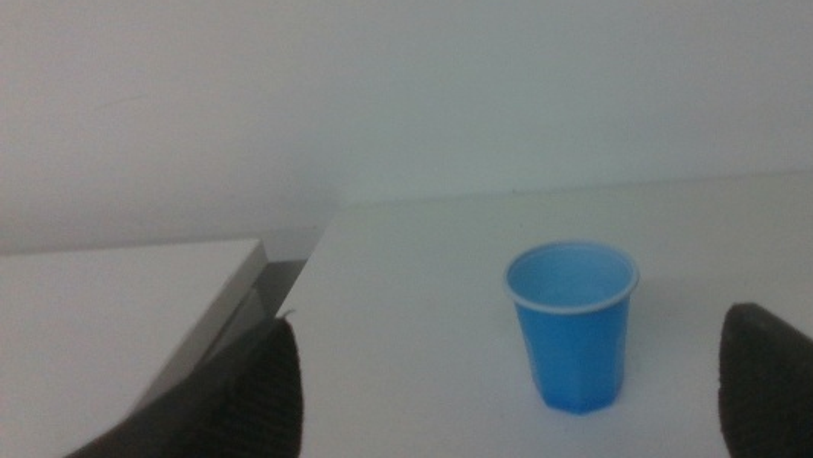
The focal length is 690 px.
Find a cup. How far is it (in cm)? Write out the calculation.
Position in the image: (572, 325)
Edges: (562, 242), (608, 405)
Span in the image = √((608 - 562)² + (405 - 242)²) = 169 px
True span ≈ 9.1 cm
Depth = focal length × true span / span in the image = 690 × 9.1 / 169 = 37.2 cm
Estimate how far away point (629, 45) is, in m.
0.586
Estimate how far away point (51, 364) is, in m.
0.467
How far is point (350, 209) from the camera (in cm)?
64.5
